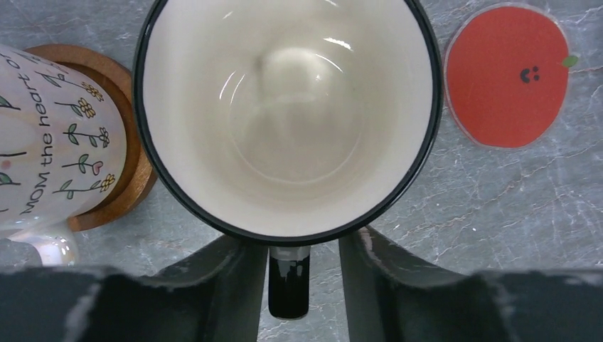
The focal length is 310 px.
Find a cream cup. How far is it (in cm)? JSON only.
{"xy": [284, 107], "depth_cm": 12.7}
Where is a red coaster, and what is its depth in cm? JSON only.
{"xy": [508, 75], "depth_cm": 18.9}
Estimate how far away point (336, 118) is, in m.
0.126
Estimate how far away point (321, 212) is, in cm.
9.9
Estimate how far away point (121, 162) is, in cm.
17.0
